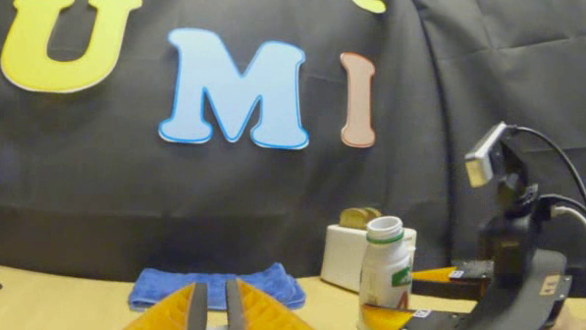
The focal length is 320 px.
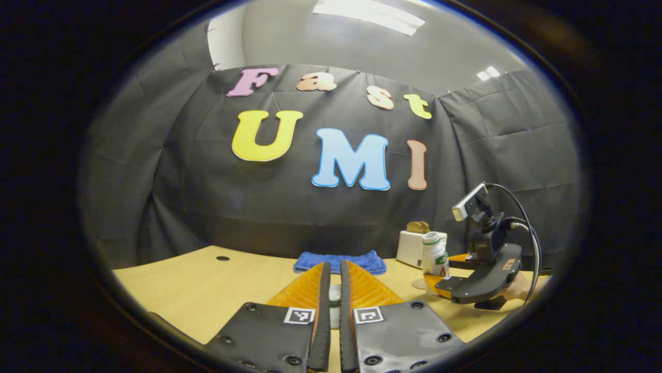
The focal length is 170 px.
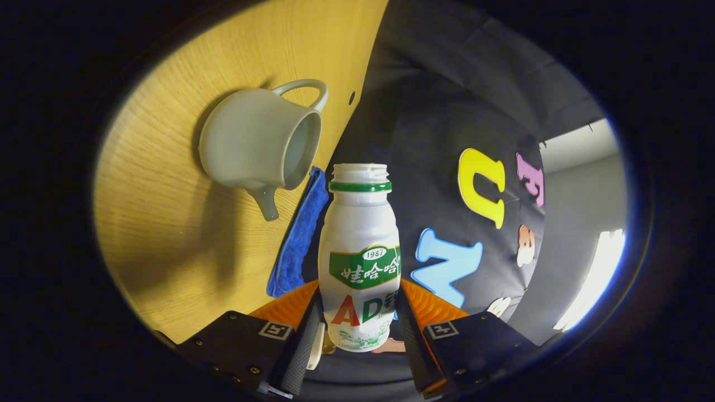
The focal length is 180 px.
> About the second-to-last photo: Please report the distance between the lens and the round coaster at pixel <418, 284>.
40.0cm.
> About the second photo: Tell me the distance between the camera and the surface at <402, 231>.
71.5cm.
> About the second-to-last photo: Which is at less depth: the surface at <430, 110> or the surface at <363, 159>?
The surface at <363, 159>.
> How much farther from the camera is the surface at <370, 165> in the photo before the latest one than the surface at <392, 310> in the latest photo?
66.9cm.
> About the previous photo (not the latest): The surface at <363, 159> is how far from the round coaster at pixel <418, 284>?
64.6cm.
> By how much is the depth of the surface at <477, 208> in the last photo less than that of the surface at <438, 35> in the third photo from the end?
60.5cm.
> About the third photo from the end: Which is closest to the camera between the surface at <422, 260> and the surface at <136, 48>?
The surface at <136, 48>.
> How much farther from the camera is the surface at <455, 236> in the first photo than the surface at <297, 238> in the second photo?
25.6cm.
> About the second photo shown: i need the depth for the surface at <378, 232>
73.4cm.
